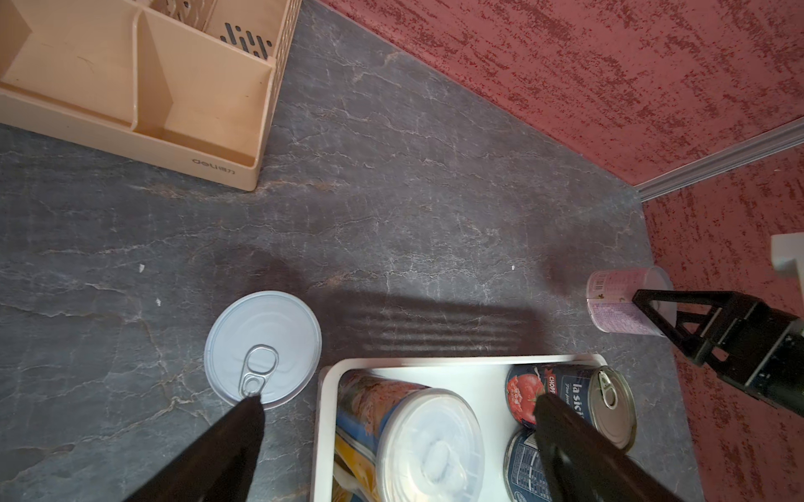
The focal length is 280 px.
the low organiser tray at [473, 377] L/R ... Right
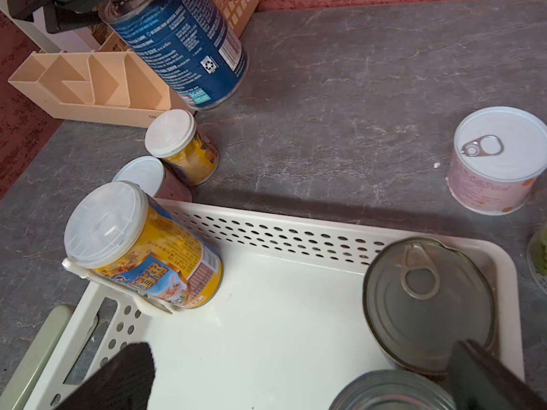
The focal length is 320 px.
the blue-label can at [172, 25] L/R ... Left
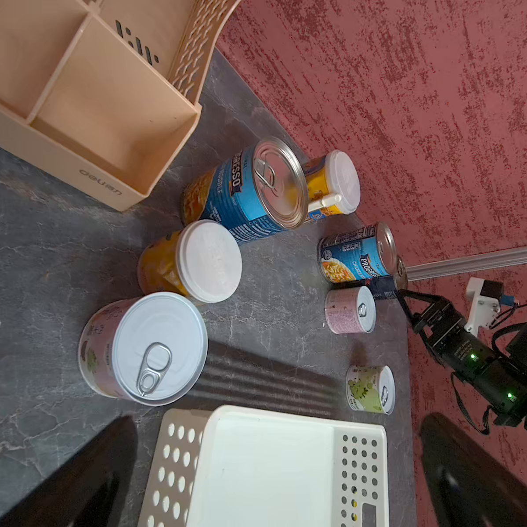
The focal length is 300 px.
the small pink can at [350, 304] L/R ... Right
